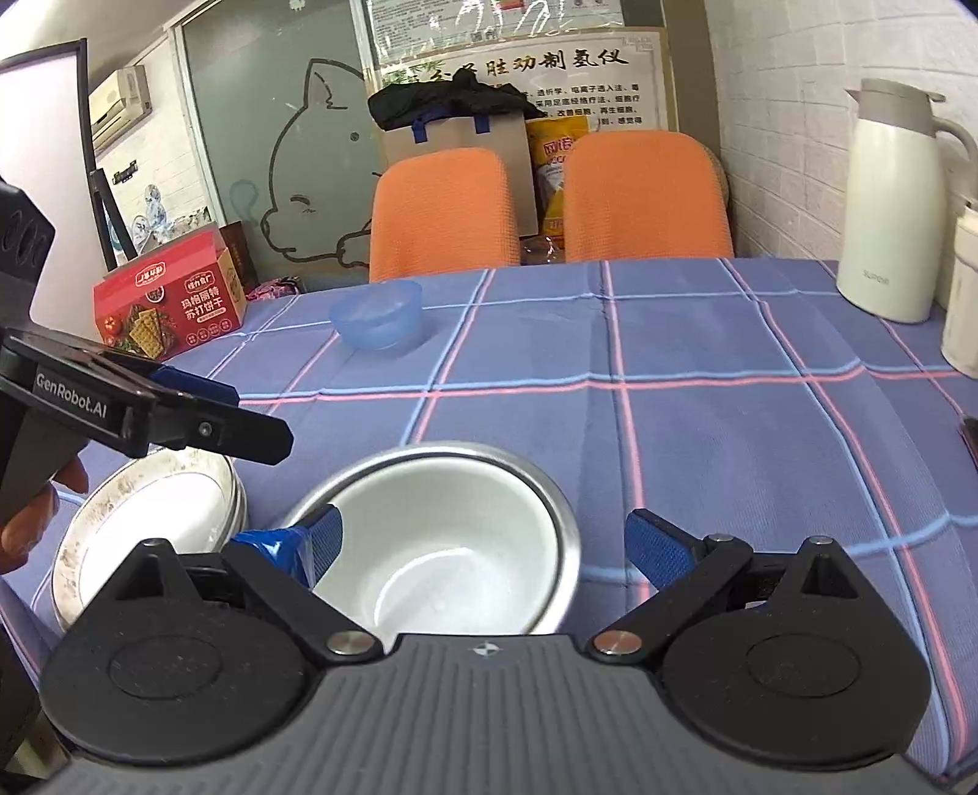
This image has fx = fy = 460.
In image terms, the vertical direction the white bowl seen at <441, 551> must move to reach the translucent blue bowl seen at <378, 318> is up.
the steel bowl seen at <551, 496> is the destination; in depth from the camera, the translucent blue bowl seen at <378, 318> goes closer
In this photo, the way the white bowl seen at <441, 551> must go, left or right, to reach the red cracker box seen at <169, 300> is left.
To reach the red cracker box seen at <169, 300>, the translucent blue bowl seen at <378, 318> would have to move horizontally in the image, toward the left.
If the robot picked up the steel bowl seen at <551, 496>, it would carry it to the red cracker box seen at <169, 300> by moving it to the left in the frame.
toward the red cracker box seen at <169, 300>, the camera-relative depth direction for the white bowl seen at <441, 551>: farther
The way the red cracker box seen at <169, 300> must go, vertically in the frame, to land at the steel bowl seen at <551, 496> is down.
